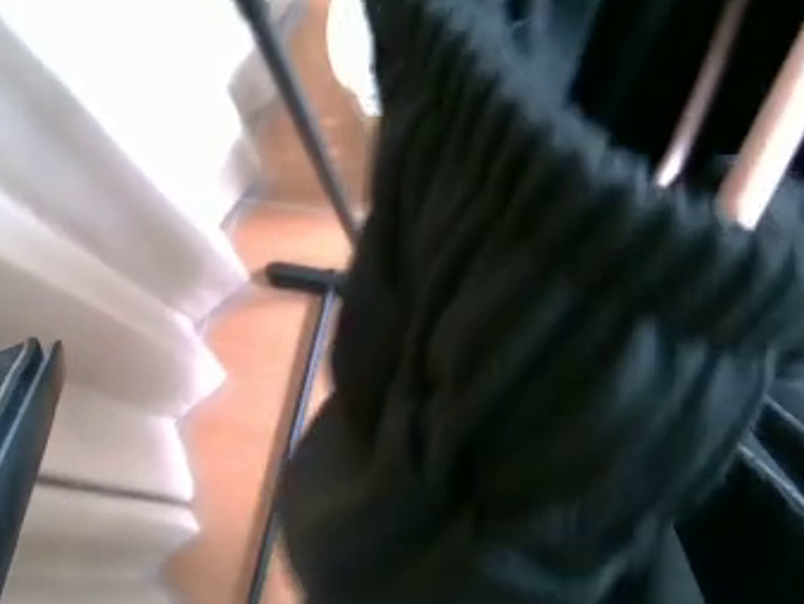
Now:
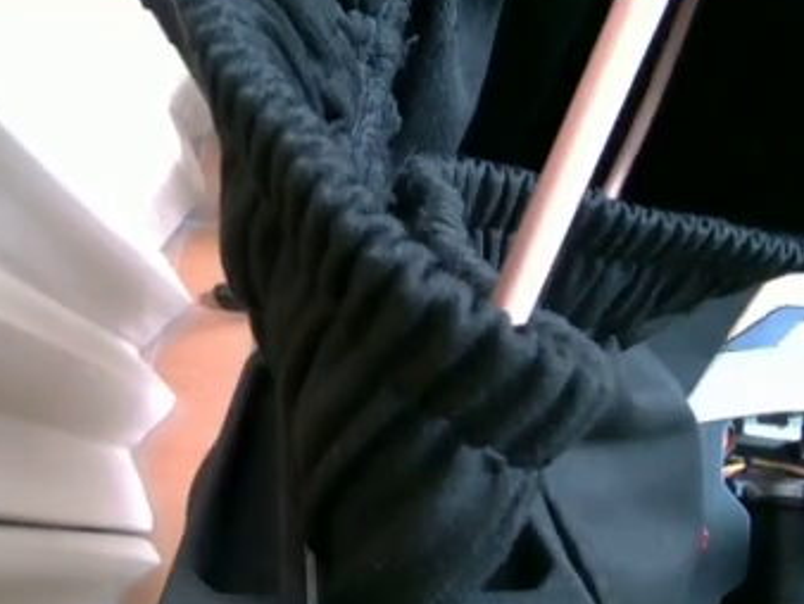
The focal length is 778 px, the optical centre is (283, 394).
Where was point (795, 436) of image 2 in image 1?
out of view
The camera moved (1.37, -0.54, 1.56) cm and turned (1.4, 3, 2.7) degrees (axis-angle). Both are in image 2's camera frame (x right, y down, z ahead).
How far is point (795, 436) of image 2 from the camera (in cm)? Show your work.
Match in image 1: out of view, so can't triangulate
Depth by eye ≈ 85.3 cm
